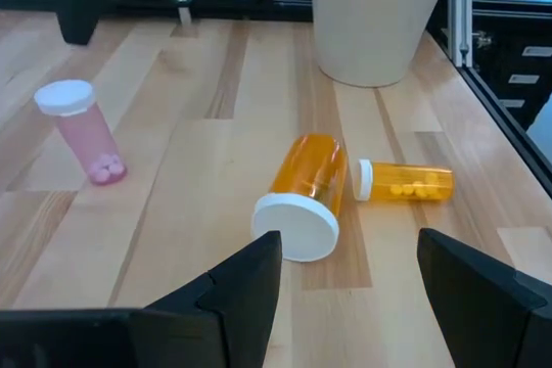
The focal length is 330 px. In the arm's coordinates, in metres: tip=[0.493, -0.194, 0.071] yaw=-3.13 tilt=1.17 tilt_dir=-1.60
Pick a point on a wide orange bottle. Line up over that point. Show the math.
Wide orange bottle: pixel (307, 194)
Where the gripper would land: (327, 335)
Error right in the picture ≈ -0.013 m
Error up in the picture ≈ 0.052 m
Picture right, in the arm's axes = (cos(yaw), sin(yaw)) = (cos(-3.13), sin(-3.13)) = (-1.000, -0.012)
Picture up, in the arm's axes = (-sin(yaw), cos(yaw)) = (0.012, -1.000)
Move = error right · picture right + error up · picture up = -0.013 · (-1.000, -0.012) + 0.052 · (0.012, -1.000) = (0.014, -0.052) m
Goal = tip + move = (0.493, -0.194) + (0.014, -0.052) = (0.507, -0.246) m
Distance to move = √(0.014² + (-0.052)²) = 0.054 m
Lined up before moving (within 0.02 m)? 0.054 ≥ 0.02, so no
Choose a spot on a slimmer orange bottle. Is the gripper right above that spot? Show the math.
Slimmer orange bottle: pixel (407, 182)
Where the gripper would land: (327, 335)
Error right in the picture ≈ 0.051 m
Error up in the picture ≈ 0.089 m
Picture right, in the arm's axes = (cos(yaw), sin(yaw)) = (cos(-3.13), sin(-3.13)) = (-1.000, -0.012)
Picture up, in the arm's axes = (-sin(yaw), cos(yaw)) = (0.012, -1.000)
Move = error right · picture right + error up · picture up = 0.051 · (-1.000, -0.012) + 0.089 · (0.012, -1.000) = (-0.050, -0.090) m
Goal = tip + move = (0.493, -0.194) + (-0.050, -0.090) = (0.443, -0.284) m
Distance to move = √((-0.050)² + (-0.090)²) = 0.103 m
Lined up (within 0.02 m)? 0.103 ≥ 0.02, so no
